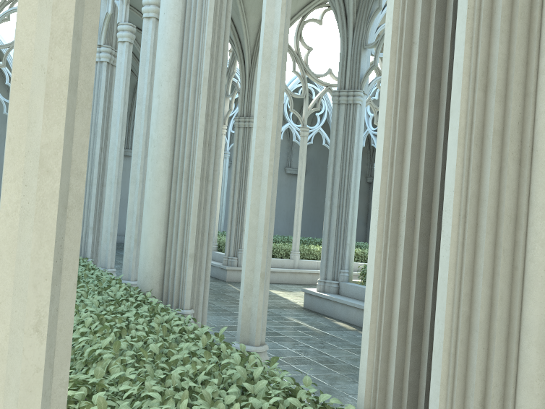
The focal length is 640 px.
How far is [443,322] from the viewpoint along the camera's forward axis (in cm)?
217

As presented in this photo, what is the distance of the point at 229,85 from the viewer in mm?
17550

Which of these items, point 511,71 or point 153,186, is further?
point 153,186

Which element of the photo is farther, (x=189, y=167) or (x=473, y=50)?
(x=189, y=167)

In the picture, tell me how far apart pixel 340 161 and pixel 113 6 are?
477 centimetres

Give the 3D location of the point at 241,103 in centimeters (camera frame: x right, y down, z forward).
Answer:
(-77, -253, 1605)

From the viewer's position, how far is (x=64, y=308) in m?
1.60

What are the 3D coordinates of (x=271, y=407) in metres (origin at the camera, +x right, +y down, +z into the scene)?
(-0.01, 0.78, 2.47)

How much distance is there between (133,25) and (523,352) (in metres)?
7.43

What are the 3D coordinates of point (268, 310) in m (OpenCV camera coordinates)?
(-0.07, 1.87, 11.37)

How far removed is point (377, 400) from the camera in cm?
252

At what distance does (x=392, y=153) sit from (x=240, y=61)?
13.9 metres

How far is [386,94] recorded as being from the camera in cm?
256

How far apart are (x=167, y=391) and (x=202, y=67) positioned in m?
3.51

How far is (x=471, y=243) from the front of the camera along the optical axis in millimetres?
2169

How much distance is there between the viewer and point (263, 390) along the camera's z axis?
9.13 ft

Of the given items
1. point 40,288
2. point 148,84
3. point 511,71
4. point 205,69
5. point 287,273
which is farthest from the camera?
point 287,273

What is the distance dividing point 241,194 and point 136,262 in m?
8.71

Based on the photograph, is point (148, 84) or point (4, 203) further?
point (148, 84)

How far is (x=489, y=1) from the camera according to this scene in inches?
86.1

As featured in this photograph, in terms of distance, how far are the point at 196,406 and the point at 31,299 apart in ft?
3.68

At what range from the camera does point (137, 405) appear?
2.62 metres

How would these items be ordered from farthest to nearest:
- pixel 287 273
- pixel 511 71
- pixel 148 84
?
1. pixel 287 273
2. pixel 148 84
3. pixel 511 71
